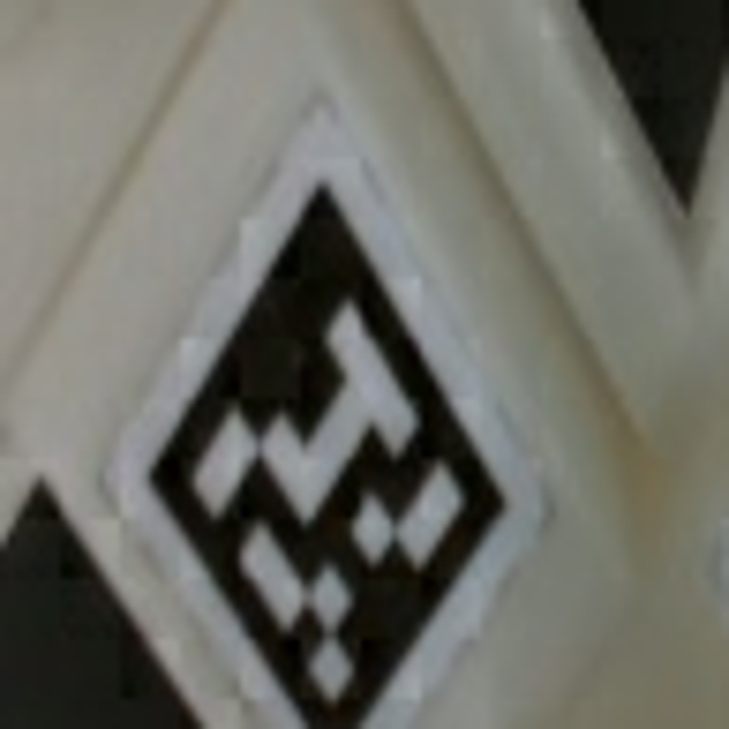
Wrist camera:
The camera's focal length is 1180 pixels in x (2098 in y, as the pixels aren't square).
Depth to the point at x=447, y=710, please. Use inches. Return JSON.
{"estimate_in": 3.7}
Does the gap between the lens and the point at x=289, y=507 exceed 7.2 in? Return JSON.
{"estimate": false}
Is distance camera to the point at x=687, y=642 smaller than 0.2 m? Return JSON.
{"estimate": true}
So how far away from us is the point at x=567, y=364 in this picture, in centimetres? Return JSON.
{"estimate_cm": 9.1}
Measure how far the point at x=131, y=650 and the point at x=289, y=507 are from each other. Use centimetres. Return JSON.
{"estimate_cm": 12.5}
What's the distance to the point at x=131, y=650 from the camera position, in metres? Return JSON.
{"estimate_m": 0.210}
